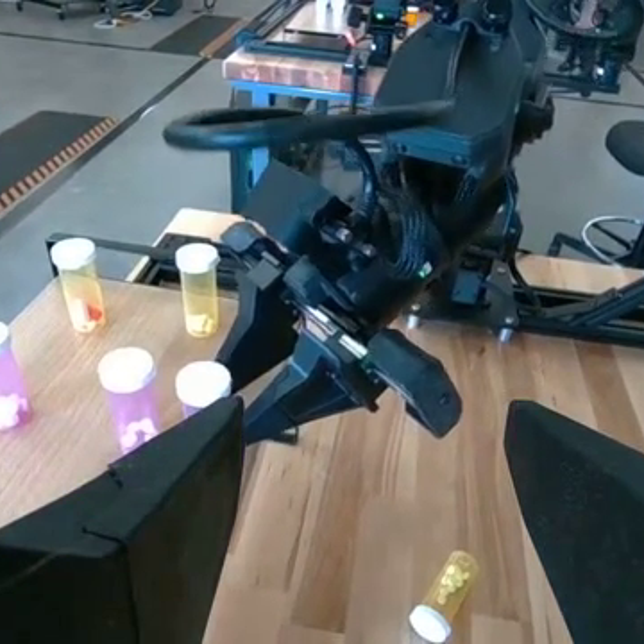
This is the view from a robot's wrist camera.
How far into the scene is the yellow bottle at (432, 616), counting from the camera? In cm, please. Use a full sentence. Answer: The distance between the camera and the yellow bottle at (432, 616) comes out to 39.0 cm.
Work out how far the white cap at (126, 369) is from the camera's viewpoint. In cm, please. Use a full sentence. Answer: In camera coordinates, the white cap at (126, 369) has a depth of 29.0 cm.
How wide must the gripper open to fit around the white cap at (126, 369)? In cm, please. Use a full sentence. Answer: The white cap at (126, 369) is approximately 2.8 cm in width.
